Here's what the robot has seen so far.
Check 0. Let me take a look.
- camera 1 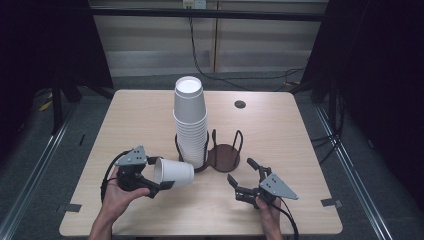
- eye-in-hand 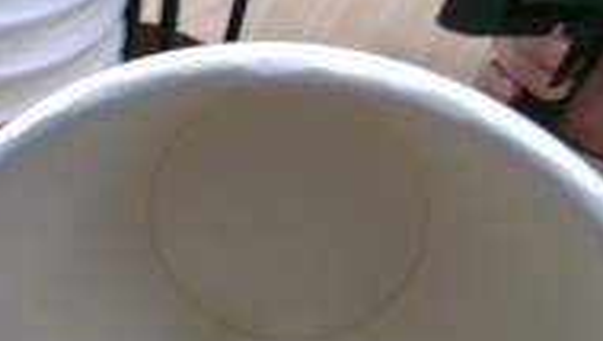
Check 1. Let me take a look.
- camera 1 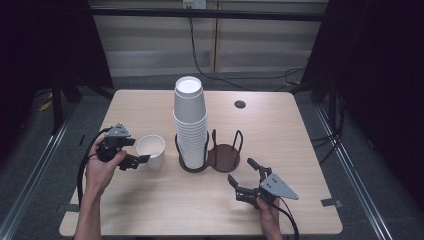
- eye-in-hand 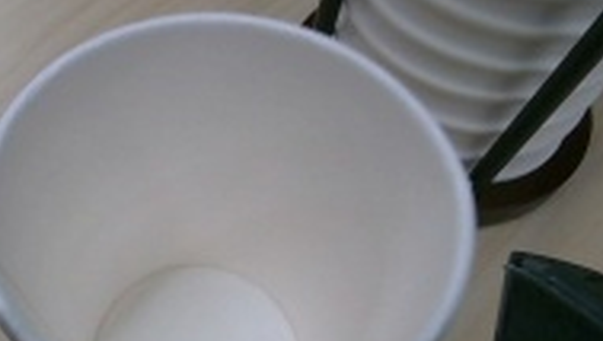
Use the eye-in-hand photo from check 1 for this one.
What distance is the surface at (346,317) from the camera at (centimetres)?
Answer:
around 17.6 cm
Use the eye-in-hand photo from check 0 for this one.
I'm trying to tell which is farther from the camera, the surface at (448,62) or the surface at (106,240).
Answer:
the surface at (448,62)
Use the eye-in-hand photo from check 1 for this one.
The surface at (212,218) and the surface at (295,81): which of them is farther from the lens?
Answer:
the surface at (212,218)
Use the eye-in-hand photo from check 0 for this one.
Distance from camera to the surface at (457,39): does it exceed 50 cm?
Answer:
no
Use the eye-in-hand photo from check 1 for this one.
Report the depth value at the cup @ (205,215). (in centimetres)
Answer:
around 19.1 cm
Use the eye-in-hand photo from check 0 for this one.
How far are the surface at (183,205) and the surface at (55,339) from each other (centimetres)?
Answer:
around 3.2 cm
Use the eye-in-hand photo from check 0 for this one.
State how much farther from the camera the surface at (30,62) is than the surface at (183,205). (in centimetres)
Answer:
around 3.4 cm
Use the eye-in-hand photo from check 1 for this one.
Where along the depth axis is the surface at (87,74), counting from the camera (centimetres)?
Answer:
around 14.3 cm
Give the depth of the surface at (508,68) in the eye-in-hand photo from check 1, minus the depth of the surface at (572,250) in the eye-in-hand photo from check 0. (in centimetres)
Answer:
12.1 cm
